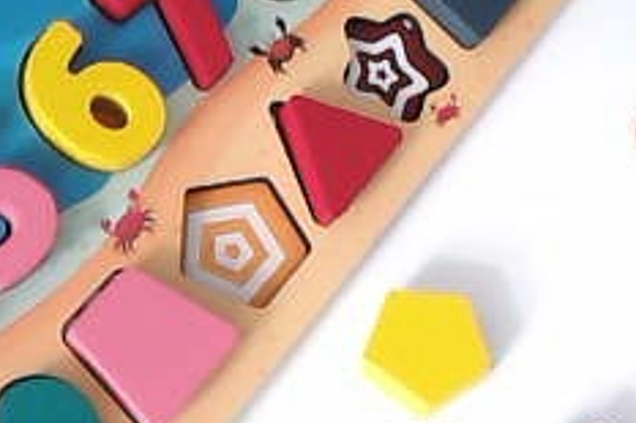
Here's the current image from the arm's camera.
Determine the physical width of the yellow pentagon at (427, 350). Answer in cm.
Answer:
about 4.1 cm
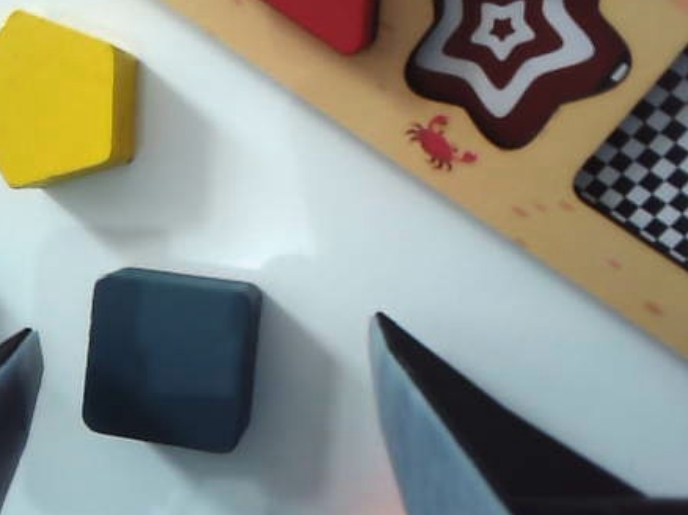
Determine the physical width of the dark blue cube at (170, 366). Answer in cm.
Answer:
about 3.2 cm
